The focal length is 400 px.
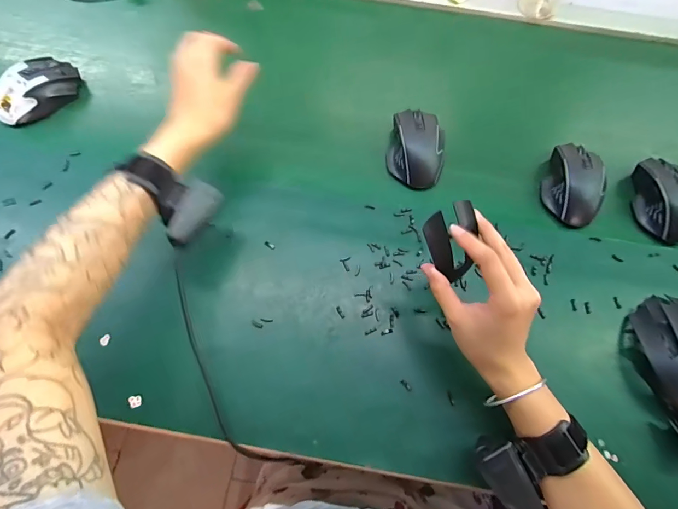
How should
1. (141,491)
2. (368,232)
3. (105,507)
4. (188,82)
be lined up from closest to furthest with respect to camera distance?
(105,507)
(188,82)
(368,232)
(141,491)

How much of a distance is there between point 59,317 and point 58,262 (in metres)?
0.042

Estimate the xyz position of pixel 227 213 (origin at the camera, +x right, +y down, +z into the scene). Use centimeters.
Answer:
(-13.7, -5.1, 49.1)

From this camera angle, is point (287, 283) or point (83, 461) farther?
point (287, 283)

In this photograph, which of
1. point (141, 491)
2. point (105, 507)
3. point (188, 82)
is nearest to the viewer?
point (105, 507)

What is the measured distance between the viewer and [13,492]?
0.200 meters

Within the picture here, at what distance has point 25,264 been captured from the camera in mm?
302

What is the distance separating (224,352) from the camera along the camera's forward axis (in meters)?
0.421

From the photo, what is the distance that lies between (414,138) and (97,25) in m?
0.549

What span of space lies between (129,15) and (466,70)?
64.3 centimetres

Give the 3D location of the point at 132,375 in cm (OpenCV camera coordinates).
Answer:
(-21.2, 12.5, 41.0)

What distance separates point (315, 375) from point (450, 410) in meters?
0.143

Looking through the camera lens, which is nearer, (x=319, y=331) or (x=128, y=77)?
(x=319, y=331)

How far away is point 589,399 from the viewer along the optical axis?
411mm

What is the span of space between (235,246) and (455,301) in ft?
0.850

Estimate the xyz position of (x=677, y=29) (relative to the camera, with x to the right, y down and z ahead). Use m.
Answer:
(0.618, -0.409, 0.714)

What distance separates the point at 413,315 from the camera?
0.439 m

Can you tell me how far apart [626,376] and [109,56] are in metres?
0.818

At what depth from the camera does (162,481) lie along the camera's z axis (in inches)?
39.02

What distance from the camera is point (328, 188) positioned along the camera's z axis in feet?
1.649

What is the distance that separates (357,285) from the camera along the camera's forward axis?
0.453m

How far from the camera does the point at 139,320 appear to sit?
436 mm

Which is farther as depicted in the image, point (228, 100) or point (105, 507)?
point (228, 100)
